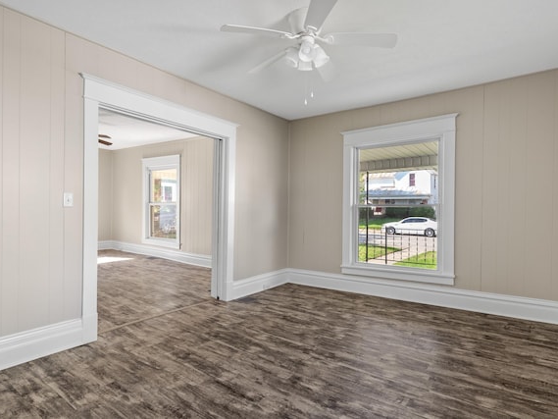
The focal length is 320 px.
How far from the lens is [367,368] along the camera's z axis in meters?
2.46

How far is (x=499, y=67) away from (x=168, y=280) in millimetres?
5306

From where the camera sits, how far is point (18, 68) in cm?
246

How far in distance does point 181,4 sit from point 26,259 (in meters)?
2.28

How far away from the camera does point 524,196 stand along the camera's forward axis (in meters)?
3.58

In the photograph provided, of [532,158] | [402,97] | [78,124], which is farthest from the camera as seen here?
[402,97]

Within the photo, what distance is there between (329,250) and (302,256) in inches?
19.9

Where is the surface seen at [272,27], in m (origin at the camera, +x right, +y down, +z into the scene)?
(-0.06, -1.49, 2.65)

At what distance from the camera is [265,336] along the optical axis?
121 inches

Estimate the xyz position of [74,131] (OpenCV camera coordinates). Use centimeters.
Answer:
(-177, -67, 278)

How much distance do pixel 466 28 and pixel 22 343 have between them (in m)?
4.31

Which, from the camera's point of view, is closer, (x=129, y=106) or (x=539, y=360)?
(x=539, y=360)

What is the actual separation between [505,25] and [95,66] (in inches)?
137

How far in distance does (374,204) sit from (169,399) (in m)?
3.60

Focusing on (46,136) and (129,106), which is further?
(129,106)

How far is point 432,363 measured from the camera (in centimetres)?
253

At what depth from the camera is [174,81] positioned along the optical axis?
3594 mm

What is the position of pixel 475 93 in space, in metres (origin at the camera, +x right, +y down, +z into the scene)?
(2.34, -1.38, 3.86)

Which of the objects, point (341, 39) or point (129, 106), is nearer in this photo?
point (341, 39)

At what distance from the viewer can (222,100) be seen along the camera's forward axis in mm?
4200

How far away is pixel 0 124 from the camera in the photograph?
93.8 inches

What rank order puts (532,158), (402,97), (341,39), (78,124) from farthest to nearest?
(402,97) > (532,158) > (78,124) > (341,39)

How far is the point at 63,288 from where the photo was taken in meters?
2.73
